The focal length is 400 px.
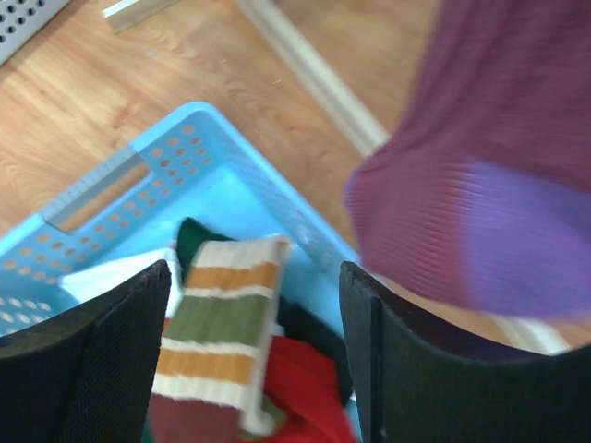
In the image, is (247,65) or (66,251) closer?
(66,251)

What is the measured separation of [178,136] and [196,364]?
163 millimetres

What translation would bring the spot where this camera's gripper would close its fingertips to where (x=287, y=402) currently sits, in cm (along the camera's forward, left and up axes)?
(10.3, -1.0, -9.6)

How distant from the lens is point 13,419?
0.06 meters

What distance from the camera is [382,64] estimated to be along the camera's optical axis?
15.40 inches

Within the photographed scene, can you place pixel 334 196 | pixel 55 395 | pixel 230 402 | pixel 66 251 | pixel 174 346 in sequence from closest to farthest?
pixel 55 395 → pixel 230 402 → pixel 174 346 → pixel 66 251 → pixel 334 196

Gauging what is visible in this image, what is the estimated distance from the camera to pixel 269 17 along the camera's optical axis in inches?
14.34

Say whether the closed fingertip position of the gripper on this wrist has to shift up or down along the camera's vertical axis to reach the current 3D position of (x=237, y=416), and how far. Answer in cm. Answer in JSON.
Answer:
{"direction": "down", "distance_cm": 8.5}

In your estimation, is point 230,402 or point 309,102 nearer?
point 230,402

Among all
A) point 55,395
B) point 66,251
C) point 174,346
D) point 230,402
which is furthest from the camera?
point 66,251

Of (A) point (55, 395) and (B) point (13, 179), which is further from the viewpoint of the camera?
(B) point (13, 179)

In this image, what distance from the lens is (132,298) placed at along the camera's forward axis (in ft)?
0.34

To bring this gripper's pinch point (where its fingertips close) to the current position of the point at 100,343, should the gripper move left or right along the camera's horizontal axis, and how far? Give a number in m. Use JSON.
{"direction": "left", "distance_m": 0.028}

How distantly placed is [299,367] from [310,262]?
0.289 feet

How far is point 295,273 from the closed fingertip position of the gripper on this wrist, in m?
0.18

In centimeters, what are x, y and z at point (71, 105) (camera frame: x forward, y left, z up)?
(39.8, 23.4, 12.1)

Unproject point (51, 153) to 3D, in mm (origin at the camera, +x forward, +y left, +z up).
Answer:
(380, 244, 68)

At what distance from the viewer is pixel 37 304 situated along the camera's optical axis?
0.975ft

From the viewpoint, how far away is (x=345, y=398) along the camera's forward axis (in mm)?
282

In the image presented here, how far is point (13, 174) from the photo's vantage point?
374 mm

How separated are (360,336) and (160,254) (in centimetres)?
22.4

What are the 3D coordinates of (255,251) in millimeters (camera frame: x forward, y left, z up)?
(269, 28, -20)

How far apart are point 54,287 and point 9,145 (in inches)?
6.98

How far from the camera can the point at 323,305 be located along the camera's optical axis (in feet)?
1.03

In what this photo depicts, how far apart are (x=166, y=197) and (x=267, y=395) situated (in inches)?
7.14

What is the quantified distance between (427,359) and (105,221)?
0.29 m

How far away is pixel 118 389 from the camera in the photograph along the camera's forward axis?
9.4 centimetres
